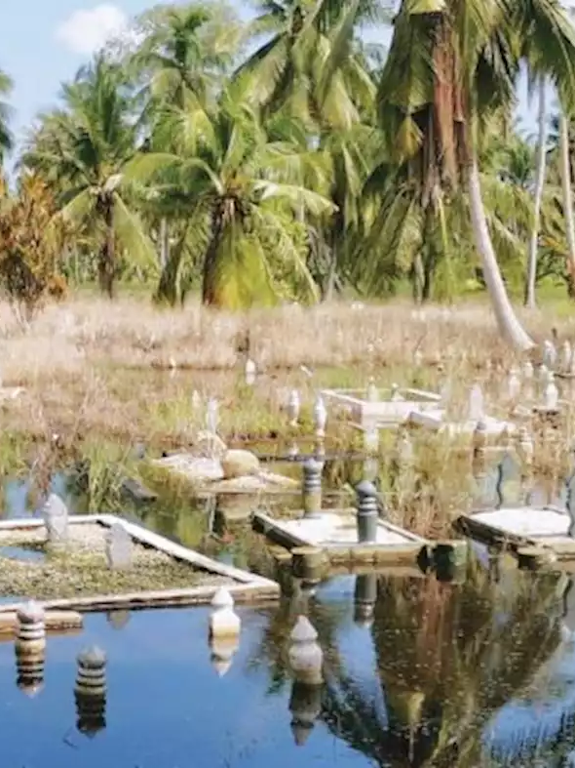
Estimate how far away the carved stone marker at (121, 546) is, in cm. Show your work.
Edge pixels: (119, 523), (119, 570)
Actual size parallel to the image plane ≈ 31.5 cm
Apparent size = 570 − 523 = 47 px
Focal length ≈ 1490 px
Depth = focal length × actual size / apparent size = 1490 × 31.5 / 47 = 998.6 cm
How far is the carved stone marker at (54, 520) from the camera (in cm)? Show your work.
Edge pixels: (52, 492), (58, 542)
Actual size parallel to the image plane ≈ 36.7 cm
Apparent size = √((58 − 52)² + (542 − 492)²) = 50 px
Depth = focal length × actual size / apparent size = 1490 × 36.7 / 50 = 1093.7 cm
